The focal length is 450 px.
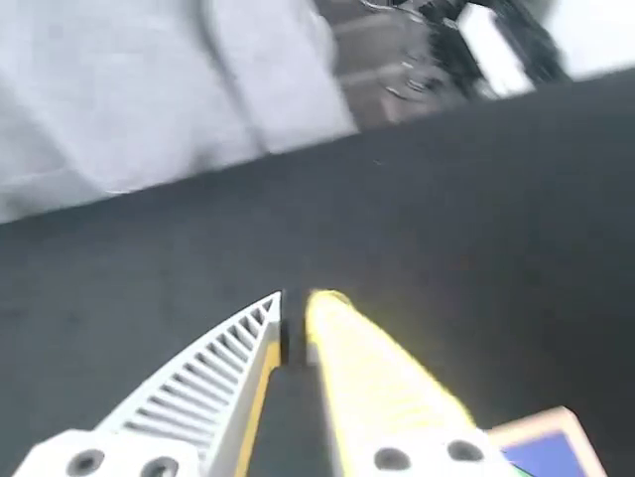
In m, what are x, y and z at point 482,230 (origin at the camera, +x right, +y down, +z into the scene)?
(0.138, -0.002, 0.354)

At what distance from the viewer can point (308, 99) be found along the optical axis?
0.485m

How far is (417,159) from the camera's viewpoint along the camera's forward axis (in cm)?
39.1

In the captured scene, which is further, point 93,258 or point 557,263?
point 93,258

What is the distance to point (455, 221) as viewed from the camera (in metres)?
0.360

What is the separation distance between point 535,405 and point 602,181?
0.184m

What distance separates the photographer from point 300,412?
320 mm

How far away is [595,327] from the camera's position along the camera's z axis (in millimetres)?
312

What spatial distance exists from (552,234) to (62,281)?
1.344 feet

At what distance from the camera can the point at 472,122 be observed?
398 millimetres

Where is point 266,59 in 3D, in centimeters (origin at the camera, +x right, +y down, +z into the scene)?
(-4.0, -17.0, 44.3)

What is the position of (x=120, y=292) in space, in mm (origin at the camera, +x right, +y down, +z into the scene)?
(-160, 51, 388)

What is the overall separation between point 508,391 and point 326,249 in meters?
0.164

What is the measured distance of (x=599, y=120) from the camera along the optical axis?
14.93 inches

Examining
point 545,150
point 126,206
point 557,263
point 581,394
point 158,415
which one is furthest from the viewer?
point 126,206

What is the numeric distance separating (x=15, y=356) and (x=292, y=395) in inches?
9.48

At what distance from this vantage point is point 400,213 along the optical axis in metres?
0.371

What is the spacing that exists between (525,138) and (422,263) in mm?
144

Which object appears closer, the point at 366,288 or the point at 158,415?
the point at 158,415

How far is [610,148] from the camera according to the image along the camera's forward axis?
1.202 feet

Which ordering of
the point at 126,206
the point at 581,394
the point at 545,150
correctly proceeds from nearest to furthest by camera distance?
the point at 581,394 < the point at 545,150 < the point at 126,206

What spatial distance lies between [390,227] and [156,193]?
220 millimetres
